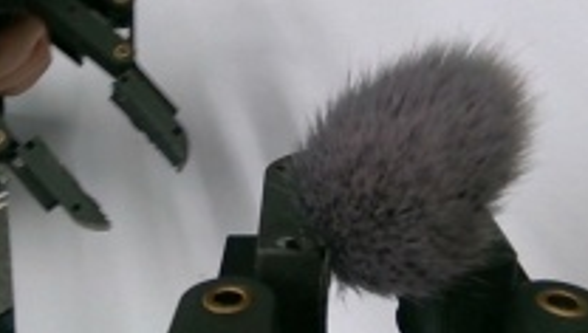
Pixel (x=425, y=148) sits 8 cm from the camera.
The camera is separated from pixel (x=117, y=125) by 38 cm.
Pixel (x=117, y=125) and pixel (x=530, y=261) are 25 cm apart.
The estimated distance from pixel (x=470, y=207) to pixel (x=326, y=224) is 2 cm.
Of pixel (x=530, y=261) and pixel (x=52, y=142), the one with the larger depth is pixel (x=52, y=142).
The distance of pixel (x=52, y=142) from pixel (x=343, y=46) is about 19 cm.
